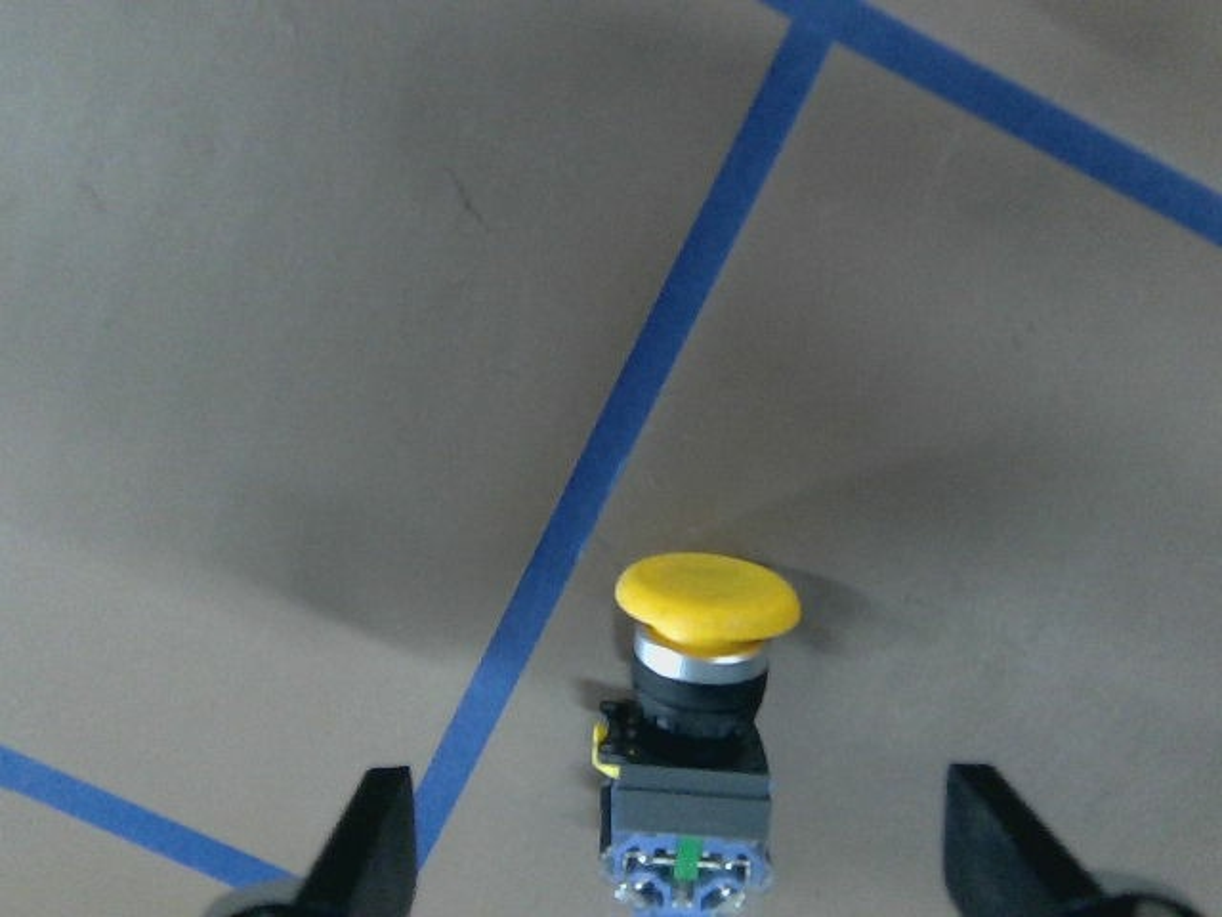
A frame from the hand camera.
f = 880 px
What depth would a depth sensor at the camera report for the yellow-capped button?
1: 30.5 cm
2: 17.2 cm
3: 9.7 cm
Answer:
2
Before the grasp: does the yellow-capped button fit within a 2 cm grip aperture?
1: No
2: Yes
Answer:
1
